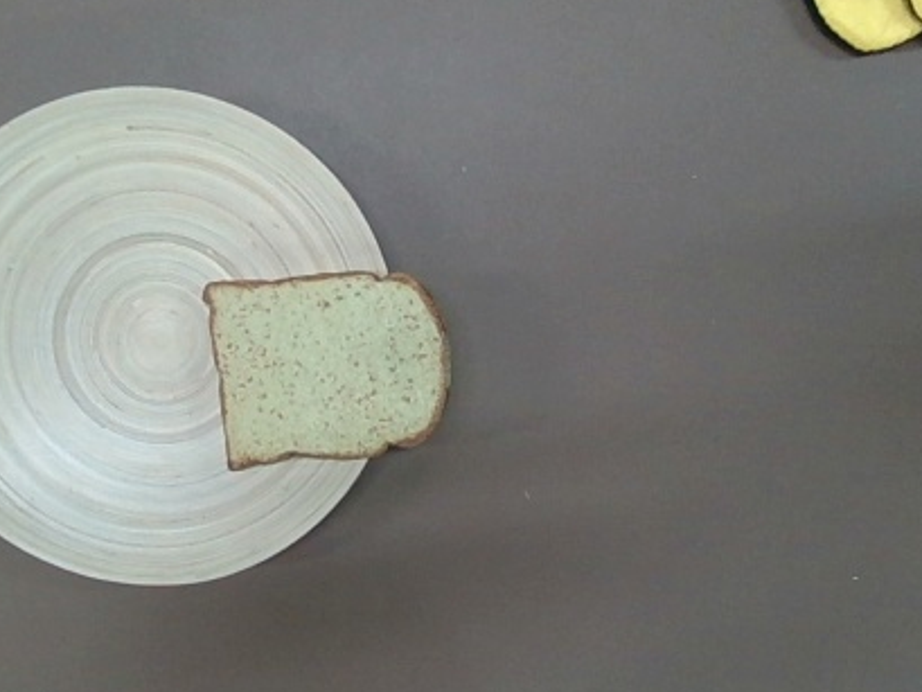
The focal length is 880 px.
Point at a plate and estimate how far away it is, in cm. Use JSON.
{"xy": [57, 370], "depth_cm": 55.0}
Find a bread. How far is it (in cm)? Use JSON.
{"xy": [332, 364], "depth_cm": 51.5}
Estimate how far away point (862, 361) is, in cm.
56.9
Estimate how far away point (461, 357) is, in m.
0.566
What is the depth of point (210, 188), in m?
0.527
